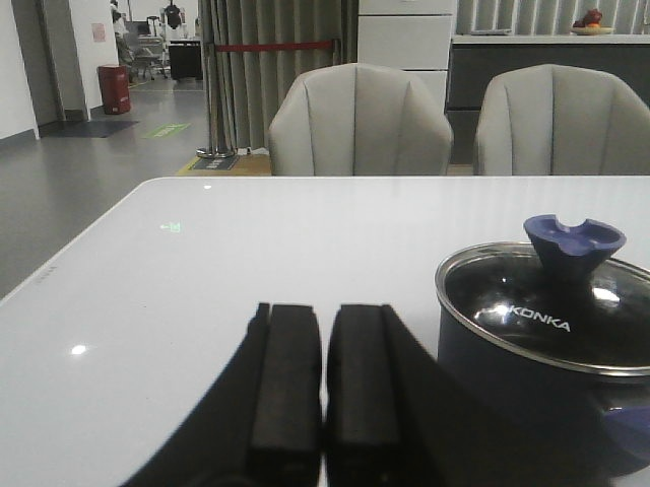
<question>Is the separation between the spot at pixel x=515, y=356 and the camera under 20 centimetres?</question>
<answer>Nope.</answer>
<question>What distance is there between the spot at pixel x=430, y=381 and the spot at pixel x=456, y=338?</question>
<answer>28.4 centimetres.</answer>
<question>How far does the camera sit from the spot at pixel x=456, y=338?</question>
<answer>35.0 centimetres.</answer>
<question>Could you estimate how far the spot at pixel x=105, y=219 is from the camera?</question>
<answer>72.9 centimetres.</answer>
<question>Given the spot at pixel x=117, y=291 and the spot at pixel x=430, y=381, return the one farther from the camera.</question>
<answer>The spot at pixel x=117, y=291.</answer>
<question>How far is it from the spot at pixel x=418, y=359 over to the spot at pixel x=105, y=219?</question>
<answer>72.5 centimetres.</answer>
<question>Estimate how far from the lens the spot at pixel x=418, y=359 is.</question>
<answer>8.8 centimetres.</answer>
